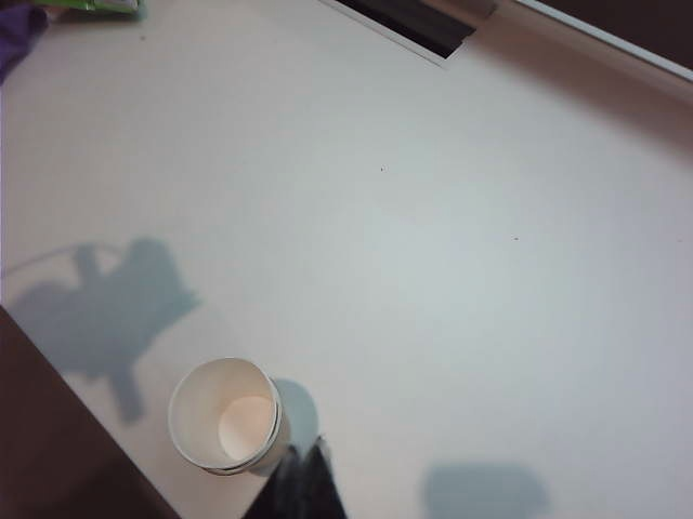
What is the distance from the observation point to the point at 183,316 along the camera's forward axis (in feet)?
1.623

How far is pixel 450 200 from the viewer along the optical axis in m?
0.534

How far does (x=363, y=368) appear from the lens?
458mm

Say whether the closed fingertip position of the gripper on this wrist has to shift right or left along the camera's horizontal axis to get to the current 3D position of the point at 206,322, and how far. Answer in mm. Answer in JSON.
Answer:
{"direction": "left", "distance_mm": 137}

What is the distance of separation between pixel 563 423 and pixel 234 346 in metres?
0.305

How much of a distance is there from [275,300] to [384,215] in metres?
0.148

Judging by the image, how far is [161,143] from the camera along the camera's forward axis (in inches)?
23.60

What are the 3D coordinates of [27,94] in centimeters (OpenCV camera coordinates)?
(-43.1, -21.7, 65.4)

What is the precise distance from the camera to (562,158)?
0.549 metres

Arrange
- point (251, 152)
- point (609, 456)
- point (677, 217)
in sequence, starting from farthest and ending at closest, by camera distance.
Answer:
point (251, 152) > point (677, 217) > point (609, 456)

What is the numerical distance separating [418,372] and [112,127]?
47.8 cm

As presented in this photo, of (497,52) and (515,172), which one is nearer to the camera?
(515,172)

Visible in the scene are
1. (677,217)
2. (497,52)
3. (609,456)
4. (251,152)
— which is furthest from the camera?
(497,52)

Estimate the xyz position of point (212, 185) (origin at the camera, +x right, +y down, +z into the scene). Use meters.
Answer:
(-0.160, -0.083, 0.565)

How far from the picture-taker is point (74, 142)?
609 millimetres

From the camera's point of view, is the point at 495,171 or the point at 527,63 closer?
the point at 495,171

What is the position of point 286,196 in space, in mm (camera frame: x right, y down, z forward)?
(-74, -69, 552)

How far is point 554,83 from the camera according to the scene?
1.963ft

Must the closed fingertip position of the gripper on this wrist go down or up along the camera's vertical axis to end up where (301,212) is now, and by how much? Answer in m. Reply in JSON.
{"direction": "up", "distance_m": 0.087}

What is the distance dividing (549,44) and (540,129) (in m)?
0.140

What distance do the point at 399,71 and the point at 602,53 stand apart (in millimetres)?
253

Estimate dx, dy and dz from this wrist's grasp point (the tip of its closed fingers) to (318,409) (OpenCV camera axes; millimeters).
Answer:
(-22, 99, 349)

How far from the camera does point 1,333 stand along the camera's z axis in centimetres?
50.2

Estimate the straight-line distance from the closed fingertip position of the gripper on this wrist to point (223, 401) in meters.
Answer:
0.366

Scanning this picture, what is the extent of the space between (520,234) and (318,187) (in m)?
0.223

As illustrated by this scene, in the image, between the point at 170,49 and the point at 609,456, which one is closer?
the point at 609,456

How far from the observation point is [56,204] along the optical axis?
0.569 metres
